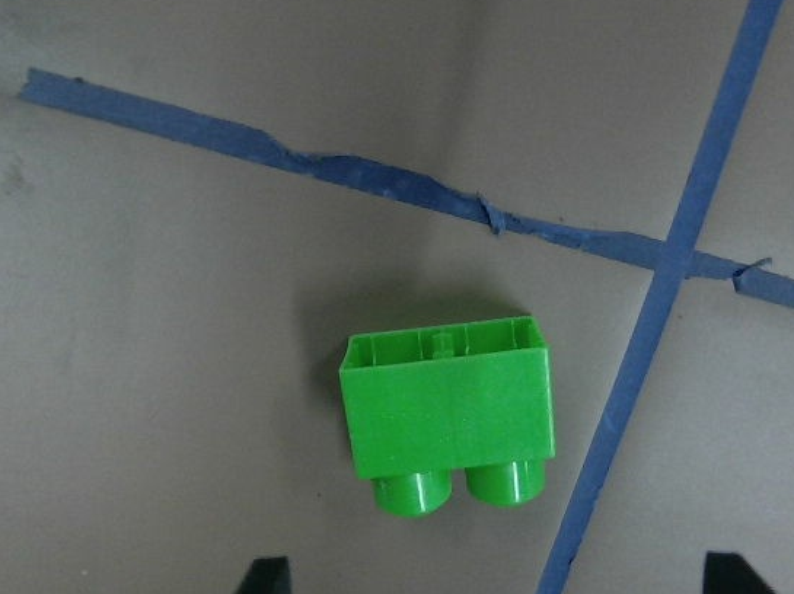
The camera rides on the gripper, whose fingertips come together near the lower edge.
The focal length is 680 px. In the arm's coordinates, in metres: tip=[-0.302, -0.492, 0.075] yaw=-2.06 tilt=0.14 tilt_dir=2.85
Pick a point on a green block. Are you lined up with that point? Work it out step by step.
Green block: at (442, 399)
Going straight down, the gripper lands at: (476, 472)
Gap right in the image ≈ -0.011 m
Gap up in the image ≈ 0.026 m
Image right, in the arm's axes = (cos(yaw), sin(yaw)) = (cos(-2.06), sin(-2.06)) = (-0.470, -0.883)
Image up, in the arm's axes = (-sin(yaw), cos(yaw)) = (0.883, -0.470)
Move = gap right * image right + gap up * image up = -0.011 * (-0.470, -0.883) + 0.026 * (0.883, -0.470) = (0.028, -0.003) m
New position = tip + move = (-0.302, -0.492) + (0.028, -0.003) = (-0.274, -0.495) m
Distance to move = sqrt(0.028^2 + (-0.003)^2) = 0.028 m
Lined up (within 0.02 m)? 0.028 >= 0.02, so no
